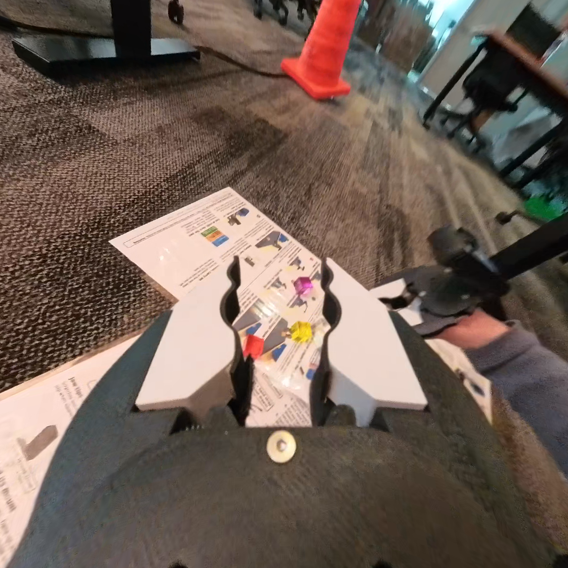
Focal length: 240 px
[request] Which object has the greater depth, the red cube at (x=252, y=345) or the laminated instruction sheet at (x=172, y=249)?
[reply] laminated instruction sheet
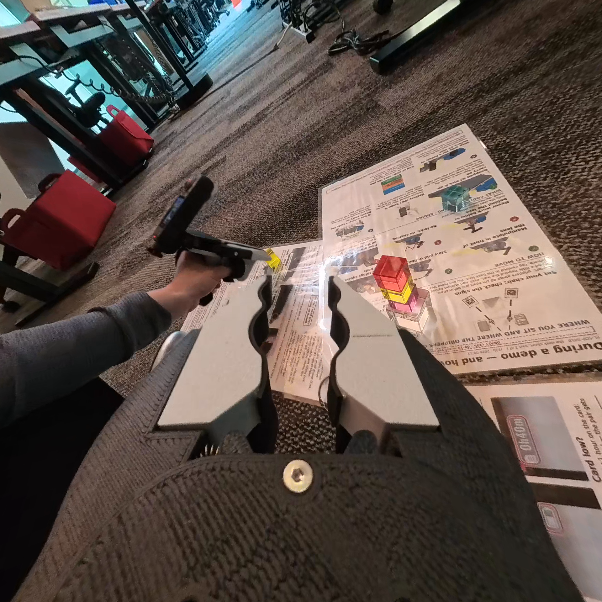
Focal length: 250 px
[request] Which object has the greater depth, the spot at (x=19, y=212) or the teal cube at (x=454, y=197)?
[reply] spot at (x=19, y=212)
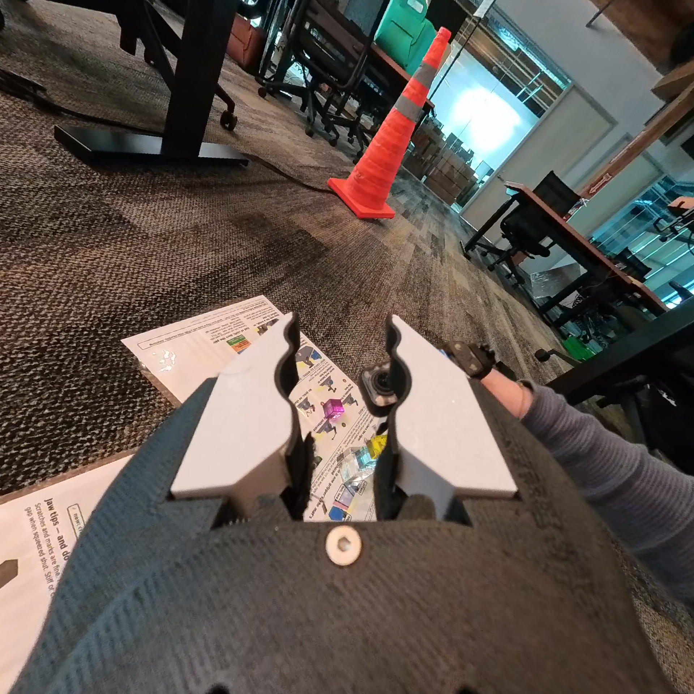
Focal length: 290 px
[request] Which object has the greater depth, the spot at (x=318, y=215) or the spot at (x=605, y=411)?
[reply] spot at (x=605, y=411)
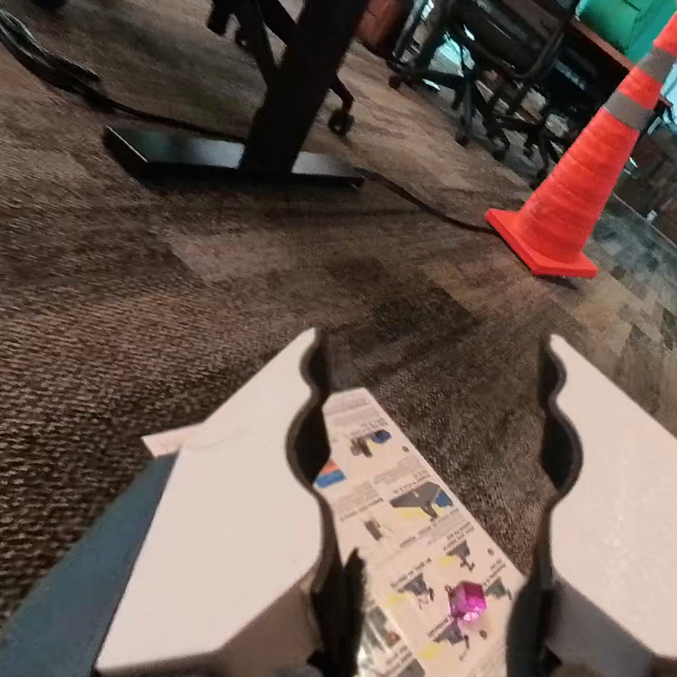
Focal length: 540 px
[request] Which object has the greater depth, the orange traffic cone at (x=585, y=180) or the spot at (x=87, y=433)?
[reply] orange traffic cone at (x=585, y=180)
